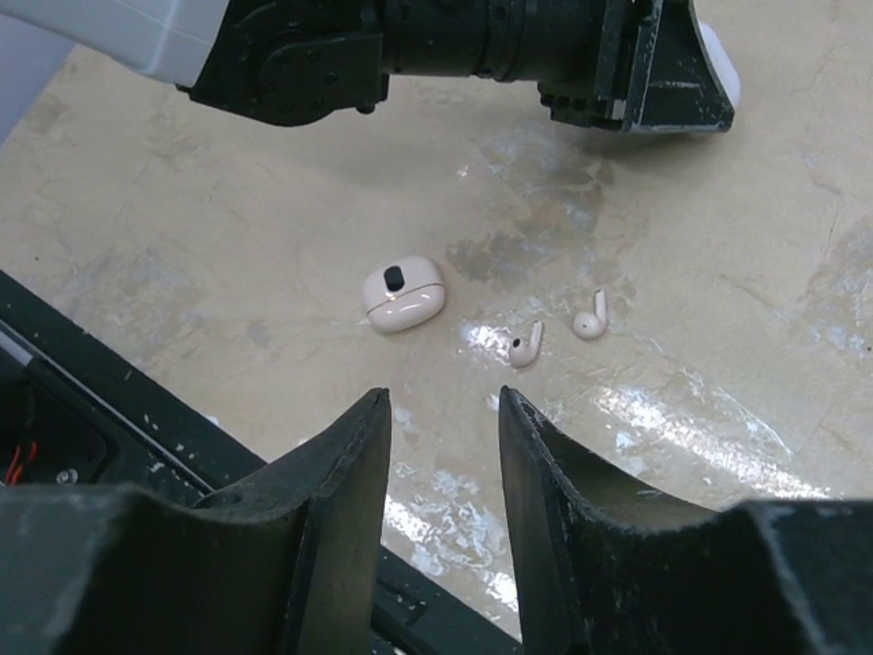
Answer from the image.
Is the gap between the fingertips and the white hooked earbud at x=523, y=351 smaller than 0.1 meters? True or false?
False
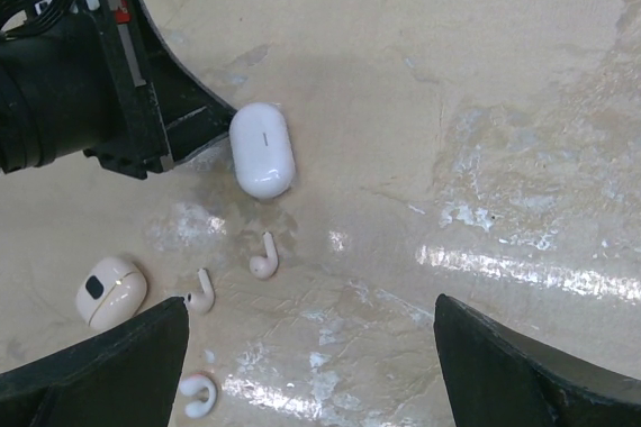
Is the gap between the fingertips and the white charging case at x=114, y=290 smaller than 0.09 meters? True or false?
False
